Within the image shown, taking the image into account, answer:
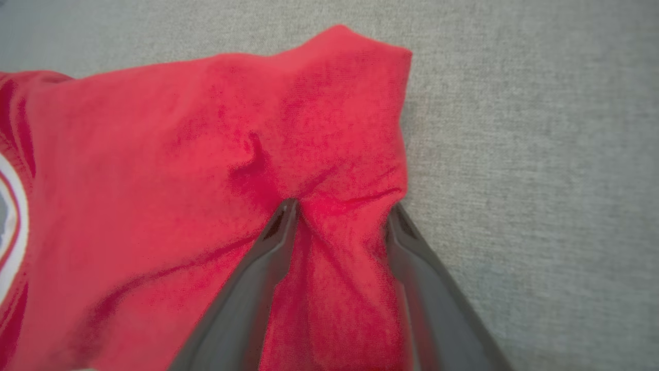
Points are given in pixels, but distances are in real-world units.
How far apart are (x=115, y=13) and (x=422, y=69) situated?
25.5 centimetres

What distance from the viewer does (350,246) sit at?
0.312ft

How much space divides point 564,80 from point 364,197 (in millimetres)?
92

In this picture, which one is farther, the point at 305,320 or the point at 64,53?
the point at 64,53

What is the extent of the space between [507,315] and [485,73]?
0.309 feet

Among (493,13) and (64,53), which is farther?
(64,53)

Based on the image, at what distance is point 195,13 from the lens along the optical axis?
165mm

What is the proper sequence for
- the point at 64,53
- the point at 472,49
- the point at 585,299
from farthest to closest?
the point at 64,53 > the point at 472,49 > the point at 585,299

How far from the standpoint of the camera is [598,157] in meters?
0.087

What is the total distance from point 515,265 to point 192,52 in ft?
0.656

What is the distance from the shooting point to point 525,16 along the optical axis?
0.105 m

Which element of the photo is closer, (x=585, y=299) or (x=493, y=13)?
(x=585, y=299)

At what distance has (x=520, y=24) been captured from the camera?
4.13 inches

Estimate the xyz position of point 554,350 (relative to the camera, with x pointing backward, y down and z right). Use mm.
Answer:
(-80, 54, 75)

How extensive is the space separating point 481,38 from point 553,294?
105mm

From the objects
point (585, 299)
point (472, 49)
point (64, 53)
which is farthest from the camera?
point (64, 53)

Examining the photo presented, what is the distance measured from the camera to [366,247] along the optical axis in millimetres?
96

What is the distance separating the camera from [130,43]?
0.179 metres

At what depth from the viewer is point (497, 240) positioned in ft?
0.295

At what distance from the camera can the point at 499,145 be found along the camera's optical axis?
0.315ft

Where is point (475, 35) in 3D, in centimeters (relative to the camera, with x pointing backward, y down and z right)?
(-10.9, -6.7, 6.5)

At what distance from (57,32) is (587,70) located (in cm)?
40.3

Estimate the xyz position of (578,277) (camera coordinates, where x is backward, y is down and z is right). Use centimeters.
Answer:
(-8.1, 3.1, 8.5)
